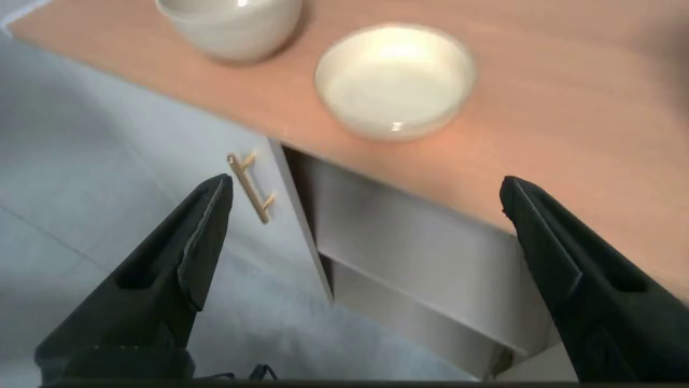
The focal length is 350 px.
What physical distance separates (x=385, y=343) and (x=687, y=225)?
2.558 feet

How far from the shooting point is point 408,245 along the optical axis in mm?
630

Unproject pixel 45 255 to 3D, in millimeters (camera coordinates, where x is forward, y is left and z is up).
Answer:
(649, 553, -119)

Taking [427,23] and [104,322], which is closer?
[104,322]

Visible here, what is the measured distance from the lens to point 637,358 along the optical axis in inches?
2.51

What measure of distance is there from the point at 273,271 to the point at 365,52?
65.7cm

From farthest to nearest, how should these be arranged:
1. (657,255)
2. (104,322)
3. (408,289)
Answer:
(408,289), (657,255), (104,322)

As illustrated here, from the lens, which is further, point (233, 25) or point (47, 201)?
point (47, 201)

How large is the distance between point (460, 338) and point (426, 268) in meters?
0.281

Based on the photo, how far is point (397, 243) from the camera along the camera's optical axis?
63.5 cm

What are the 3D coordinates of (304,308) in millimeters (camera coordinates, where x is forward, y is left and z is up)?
(972, 107, -323)

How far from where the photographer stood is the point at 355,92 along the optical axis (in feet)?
1.059

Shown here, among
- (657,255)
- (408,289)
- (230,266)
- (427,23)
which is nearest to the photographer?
(657,255)

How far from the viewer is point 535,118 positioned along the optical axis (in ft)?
0.948

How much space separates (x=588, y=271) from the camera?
7.8 cm

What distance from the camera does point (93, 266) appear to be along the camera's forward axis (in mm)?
742

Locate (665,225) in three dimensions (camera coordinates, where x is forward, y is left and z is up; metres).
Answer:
(0.221, -0.205, -0.021)

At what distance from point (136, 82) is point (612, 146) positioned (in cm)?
43.7

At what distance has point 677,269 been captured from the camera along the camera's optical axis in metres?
0.205

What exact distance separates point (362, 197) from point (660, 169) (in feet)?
1.585

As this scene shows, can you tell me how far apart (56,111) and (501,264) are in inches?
30.56

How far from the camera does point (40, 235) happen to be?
24.69 inches

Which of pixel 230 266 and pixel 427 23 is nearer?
pixel 427 23
